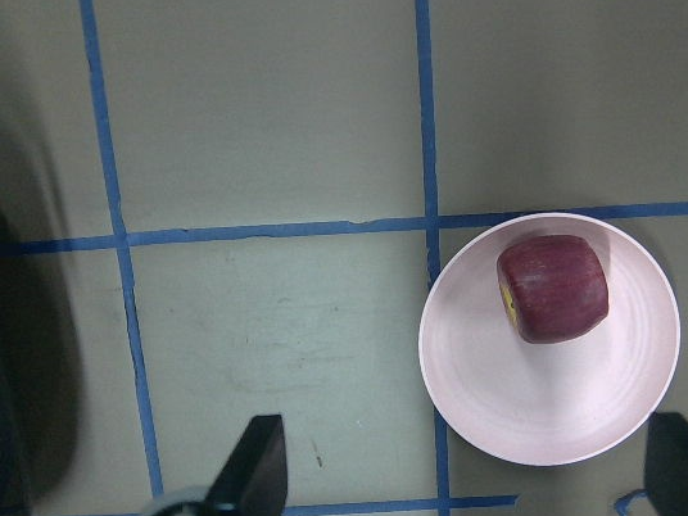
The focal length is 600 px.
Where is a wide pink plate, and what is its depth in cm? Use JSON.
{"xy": [541, 404], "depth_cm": 48.1}
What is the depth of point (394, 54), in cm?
43.2
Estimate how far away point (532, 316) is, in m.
0.39
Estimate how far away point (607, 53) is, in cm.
43.4
